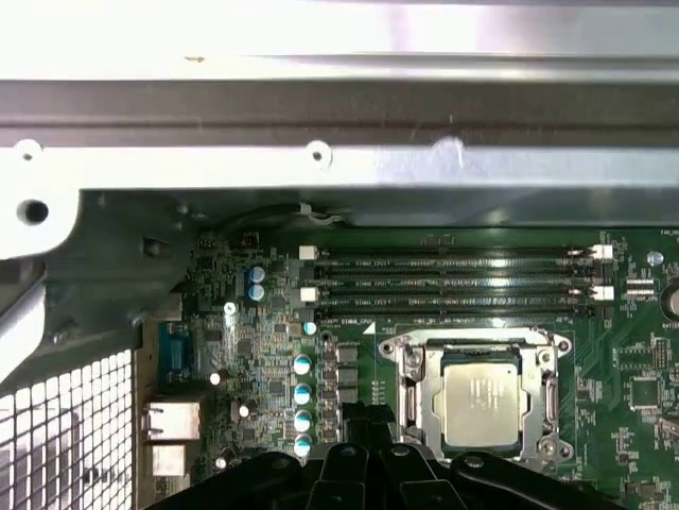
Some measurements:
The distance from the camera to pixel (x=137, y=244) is 0.126 metres.
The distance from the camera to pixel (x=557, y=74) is 0.073 metres.
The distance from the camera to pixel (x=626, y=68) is 0.073 metres.
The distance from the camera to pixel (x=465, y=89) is 0.072 metres.
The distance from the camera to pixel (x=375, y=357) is 0.220 metres.
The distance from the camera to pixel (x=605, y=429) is 0.222 metres.
